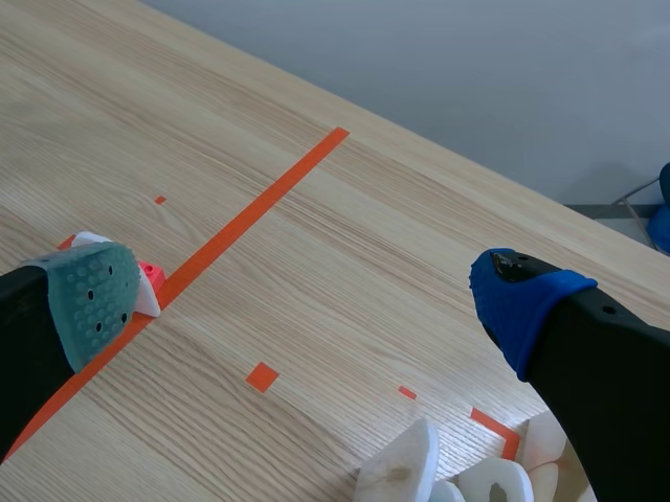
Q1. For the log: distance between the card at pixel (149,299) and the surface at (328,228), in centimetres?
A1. My estimate is 18.7 cm.

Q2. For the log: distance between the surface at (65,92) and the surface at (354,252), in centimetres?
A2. My estimate is 40.5 cm.

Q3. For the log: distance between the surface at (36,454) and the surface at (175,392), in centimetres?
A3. My estimate is 9.2 cm.

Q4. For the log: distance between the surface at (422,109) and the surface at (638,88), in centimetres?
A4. My estimate is 56.2 cm.

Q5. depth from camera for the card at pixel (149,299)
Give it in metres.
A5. Approximately 0.325 m.

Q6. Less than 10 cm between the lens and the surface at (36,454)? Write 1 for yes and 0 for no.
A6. 0

